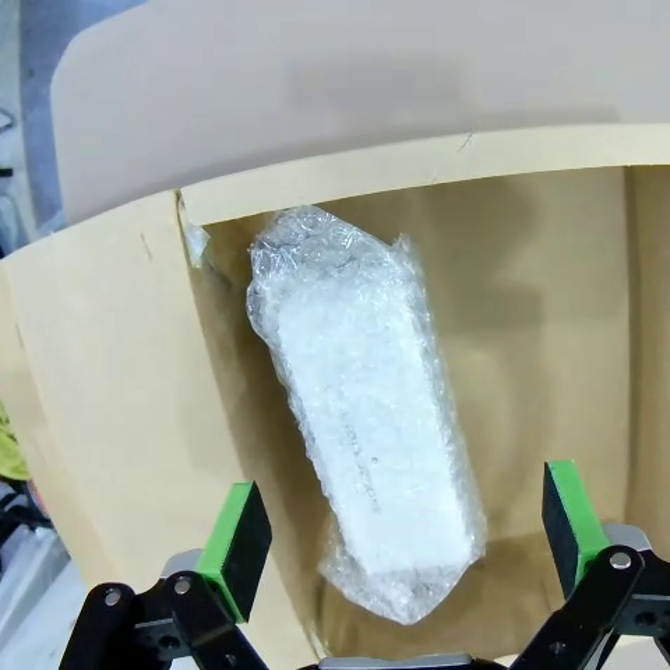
Width of the wrapped clock please.
I'd put it at 5.8 cm.
